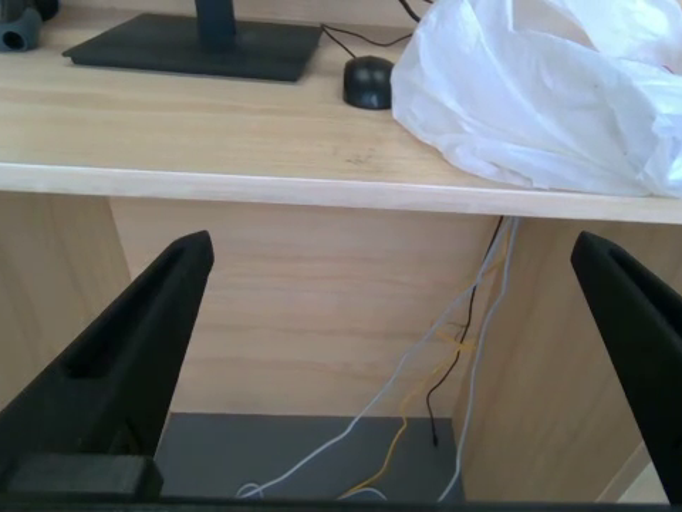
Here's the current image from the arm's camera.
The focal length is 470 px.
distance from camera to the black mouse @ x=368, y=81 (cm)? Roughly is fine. 41 centimeters.
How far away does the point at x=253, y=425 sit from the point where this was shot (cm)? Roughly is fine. 111 centimeters.
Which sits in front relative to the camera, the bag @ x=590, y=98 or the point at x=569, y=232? The bag @ x=590, y=98.
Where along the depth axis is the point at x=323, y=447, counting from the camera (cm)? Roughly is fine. 108 centimeters.
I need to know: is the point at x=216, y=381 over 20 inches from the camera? Yes.
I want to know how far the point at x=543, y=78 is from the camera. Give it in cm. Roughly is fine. 26 centimeters.
